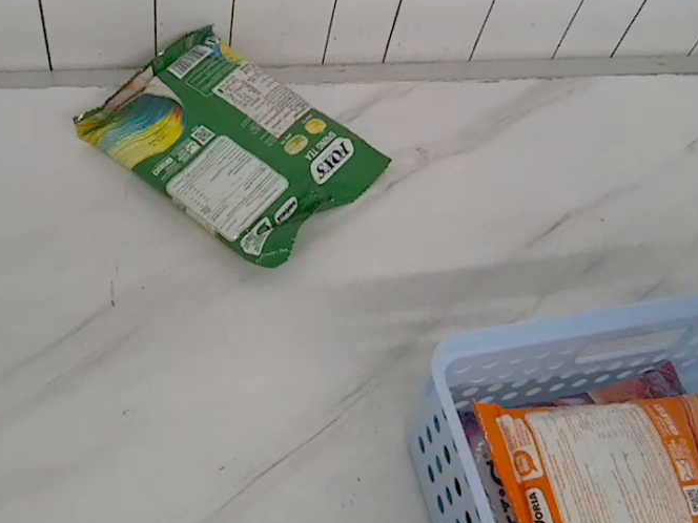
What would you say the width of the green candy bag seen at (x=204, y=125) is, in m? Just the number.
0.16
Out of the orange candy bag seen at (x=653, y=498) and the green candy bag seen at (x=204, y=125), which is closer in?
orange candy bag
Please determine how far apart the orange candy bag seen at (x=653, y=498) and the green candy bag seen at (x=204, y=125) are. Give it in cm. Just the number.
32
